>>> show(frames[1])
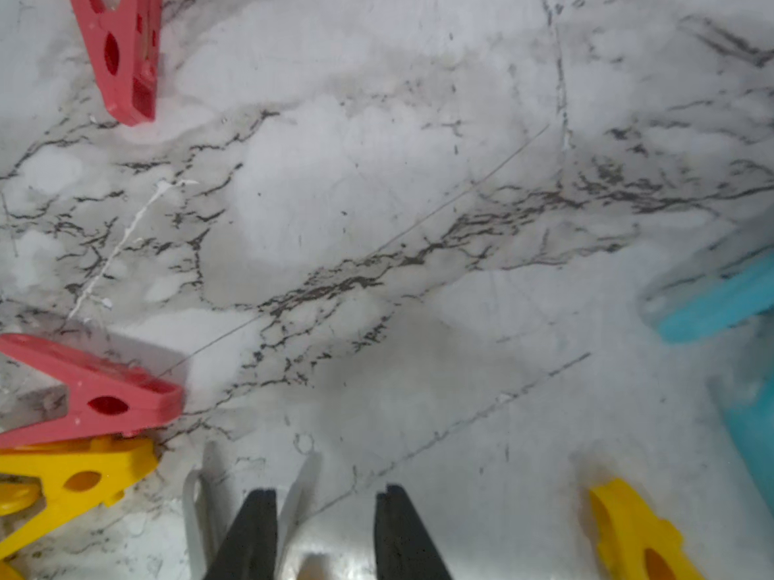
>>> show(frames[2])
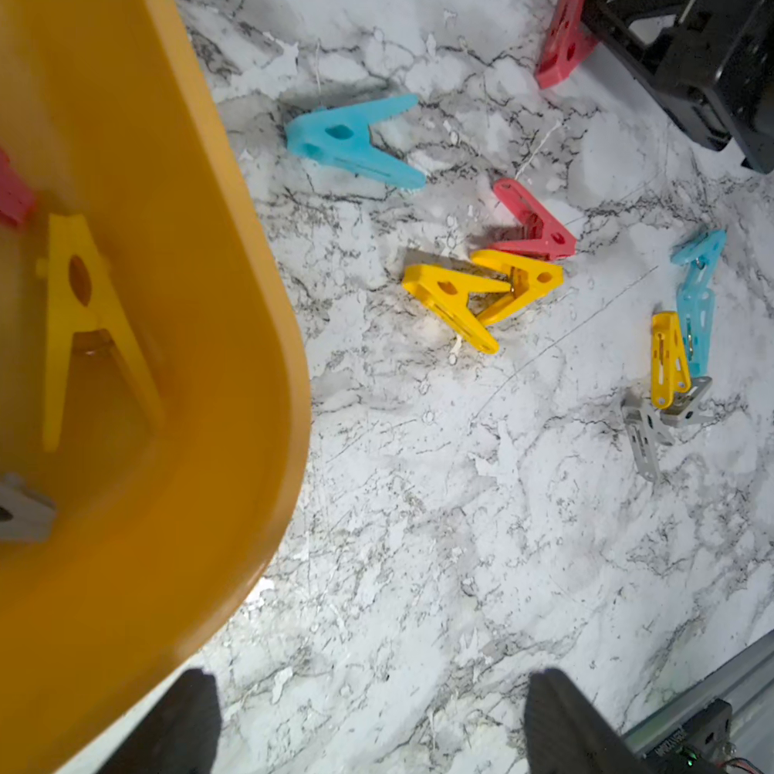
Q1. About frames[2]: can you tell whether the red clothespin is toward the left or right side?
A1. Right

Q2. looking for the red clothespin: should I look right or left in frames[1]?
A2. Left

